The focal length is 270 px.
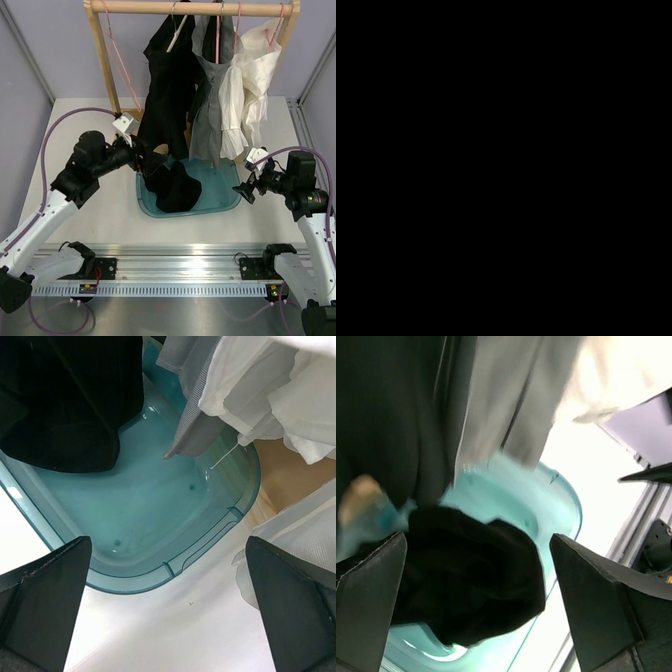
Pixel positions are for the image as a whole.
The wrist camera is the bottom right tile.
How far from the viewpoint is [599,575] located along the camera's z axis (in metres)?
0.10

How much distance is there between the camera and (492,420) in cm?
28.3

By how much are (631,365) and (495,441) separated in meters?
0.15

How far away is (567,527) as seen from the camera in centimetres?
44.6

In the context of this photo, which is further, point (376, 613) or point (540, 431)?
point (540, 431)

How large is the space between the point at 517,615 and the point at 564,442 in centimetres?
44.6

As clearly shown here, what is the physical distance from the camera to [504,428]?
11.82 inches

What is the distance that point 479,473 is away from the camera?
522mm

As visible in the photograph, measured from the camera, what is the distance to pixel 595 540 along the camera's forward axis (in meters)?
0.55

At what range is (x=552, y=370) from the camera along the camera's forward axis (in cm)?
24.5

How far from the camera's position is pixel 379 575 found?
0.11m

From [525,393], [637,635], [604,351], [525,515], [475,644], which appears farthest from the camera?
[525,515]

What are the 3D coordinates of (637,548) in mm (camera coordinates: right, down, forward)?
(272, 91, 573)

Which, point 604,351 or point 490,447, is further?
point 490,447

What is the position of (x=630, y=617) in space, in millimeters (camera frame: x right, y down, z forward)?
(34, 31, 76)

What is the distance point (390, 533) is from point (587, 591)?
331mm

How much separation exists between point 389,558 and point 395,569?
0.01 metres

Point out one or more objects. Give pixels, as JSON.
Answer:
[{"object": "black garment", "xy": [469, 574]}]
